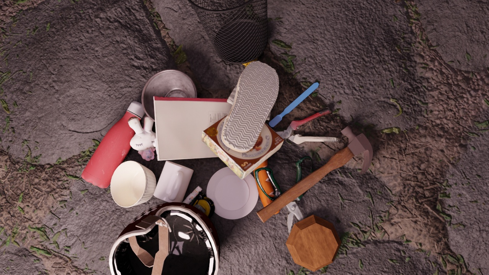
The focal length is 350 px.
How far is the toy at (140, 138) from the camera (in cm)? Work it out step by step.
Edges: (146, 115), (149, 160)
True size across the line of sight ~ 11.7 cm
Apparent size = sqrt((149 - 146)**2 + (160 - 115)**2) = 45 px
Depth = focal length * true size / apparent size = 350 * 11.7 / 45 = 91.0 cm
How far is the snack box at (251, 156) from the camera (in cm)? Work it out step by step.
Edges: (220, 119), (263, 162)
True size across the line of sight ~ 14.8 cm
Apparent size = sqrt((263 - 220)**2 + (162 - 119)**2) = 61 px
Depth = focal length * true size / apparent size = 350 * 14.8 / 61 = 84.9 cm
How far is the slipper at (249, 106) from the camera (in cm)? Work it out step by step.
Edges: (267, 64), (233, 150)
True size across the line of sight ~ 22.5 cm
Apparent size = sqrt((267 - 233)**2 + (150 - 64)**2) = 92 px
Depth = focal length * true size / apparent size = 350 * 22.5 / 92 = 85.6 cm
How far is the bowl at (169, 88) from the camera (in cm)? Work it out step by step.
Edges: (141, 103), (190, 78)
True size across the line of sight ~ 14.5 cm
Apparent size = sqrt((190 - 141)**2 + (103 - 78)**2) = 55 px
Depth = focal length * true size / apparent size = 350 * 14.5 / 55 = 92.3 cm
